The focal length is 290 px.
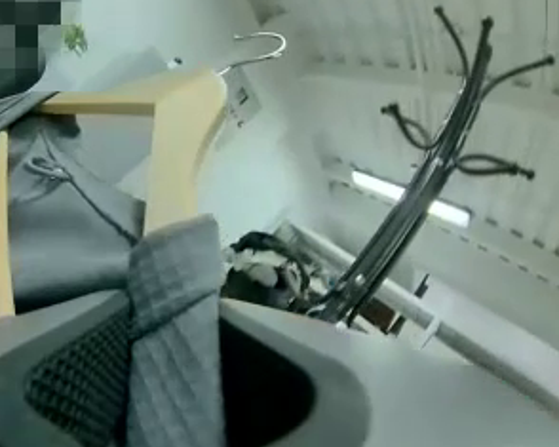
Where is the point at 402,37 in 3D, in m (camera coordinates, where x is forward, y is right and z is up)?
(1.825, 0.960, 1.223)

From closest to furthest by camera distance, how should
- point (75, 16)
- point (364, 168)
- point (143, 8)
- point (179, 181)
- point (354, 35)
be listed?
point (179, 181) < point (75, 16) < point (143, 8) < point (354, 35) < point (364, 168)

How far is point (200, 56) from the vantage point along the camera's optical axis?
1911mm

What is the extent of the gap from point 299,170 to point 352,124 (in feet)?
2.537

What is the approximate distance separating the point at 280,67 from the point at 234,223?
1.564 m

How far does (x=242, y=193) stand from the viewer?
9.124ft

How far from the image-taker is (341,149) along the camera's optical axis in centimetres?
356.8

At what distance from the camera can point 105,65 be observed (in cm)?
144.5

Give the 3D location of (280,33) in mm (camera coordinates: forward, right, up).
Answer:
(2195, 108, 1608)

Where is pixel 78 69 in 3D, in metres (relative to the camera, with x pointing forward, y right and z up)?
(1.334, -1.242, 0.964)

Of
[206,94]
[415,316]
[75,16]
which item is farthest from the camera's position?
[415,316]

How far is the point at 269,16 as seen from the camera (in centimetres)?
221.7

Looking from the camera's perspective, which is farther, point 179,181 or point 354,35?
point 354,35

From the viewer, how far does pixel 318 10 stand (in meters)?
2.002

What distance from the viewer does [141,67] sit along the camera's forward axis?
1.242m

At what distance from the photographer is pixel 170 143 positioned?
124 mm

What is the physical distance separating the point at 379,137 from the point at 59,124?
3105 mm

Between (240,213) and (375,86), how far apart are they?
5.520 ft

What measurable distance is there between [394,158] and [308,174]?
0.995 meters

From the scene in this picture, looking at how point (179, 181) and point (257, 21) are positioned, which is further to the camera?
point (257, 21)

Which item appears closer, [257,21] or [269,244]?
[269,244]

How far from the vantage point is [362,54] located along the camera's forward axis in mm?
2168

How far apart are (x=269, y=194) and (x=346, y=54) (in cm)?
158.2
